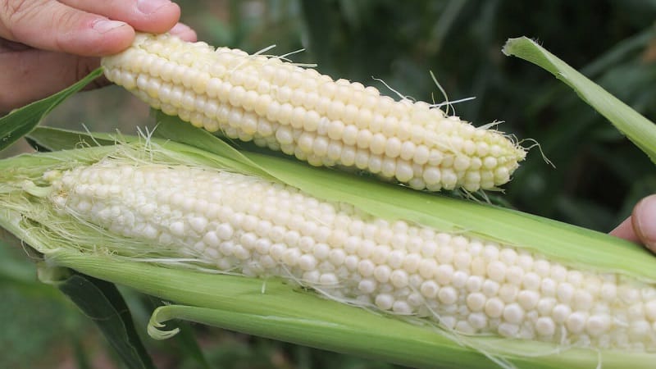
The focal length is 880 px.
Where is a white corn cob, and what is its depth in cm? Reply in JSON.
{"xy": [312, 116], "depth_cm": 26.4}
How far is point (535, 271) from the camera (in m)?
0.257
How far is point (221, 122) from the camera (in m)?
0.275
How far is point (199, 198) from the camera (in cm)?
27.1
